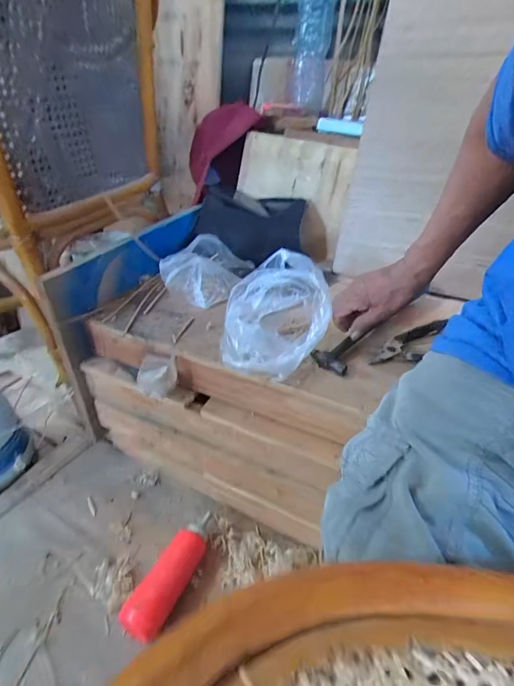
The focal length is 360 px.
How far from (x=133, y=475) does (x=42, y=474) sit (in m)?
0.163

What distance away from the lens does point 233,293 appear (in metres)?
0.515

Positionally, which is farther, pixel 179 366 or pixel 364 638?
pixel 179 366

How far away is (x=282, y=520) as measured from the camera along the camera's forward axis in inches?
21.43

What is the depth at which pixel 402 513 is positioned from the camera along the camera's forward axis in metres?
0.258

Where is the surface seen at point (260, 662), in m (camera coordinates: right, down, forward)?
(0.002, 0.141, 0.160)

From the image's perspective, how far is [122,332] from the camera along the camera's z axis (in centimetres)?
55.6

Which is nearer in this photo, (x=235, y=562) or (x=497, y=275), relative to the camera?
(x=497, y=275)

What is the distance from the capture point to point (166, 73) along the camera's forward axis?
89.6 centimetres

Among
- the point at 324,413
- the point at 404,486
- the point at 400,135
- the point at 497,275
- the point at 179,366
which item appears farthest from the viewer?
the point at 400,135

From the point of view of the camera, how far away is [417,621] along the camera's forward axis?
0.185m

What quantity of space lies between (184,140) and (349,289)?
79.1 cm

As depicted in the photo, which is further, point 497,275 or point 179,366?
point 179,366

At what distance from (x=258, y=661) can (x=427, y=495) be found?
160 millimetres

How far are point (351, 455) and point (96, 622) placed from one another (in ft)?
1.442

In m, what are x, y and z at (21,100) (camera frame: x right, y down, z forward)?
(-0.640, -0.658, 0.989)

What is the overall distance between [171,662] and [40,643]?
48.3 centimetres

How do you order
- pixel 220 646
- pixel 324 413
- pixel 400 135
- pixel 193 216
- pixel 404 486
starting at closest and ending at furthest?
1. pixel 220 646
2. pixel 404 486
3. pixel 324 413
4. pixel 400 135
5. pixel 193 216

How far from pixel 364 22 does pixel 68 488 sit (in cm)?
110.3

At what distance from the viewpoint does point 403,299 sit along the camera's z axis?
45.3 cm

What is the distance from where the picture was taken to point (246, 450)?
518mm

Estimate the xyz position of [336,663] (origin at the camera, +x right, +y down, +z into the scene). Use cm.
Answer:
(3.6, 14.7, 16.6)

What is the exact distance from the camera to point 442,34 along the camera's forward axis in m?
0.583
